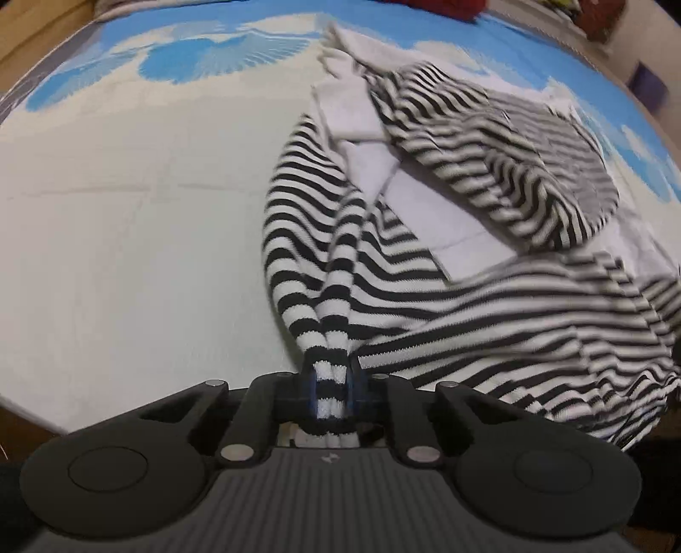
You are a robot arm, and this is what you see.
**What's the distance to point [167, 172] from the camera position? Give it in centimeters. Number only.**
25.0

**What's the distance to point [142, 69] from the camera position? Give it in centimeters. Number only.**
34.2

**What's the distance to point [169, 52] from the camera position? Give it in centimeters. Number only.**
36.9

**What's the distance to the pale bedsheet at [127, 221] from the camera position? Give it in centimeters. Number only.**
22.5

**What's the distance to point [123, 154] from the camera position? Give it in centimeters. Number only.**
25.8

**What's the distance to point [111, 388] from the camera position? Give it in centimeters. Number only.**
16.9

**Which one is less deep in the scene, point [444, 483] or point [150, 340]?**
point [444, 483]

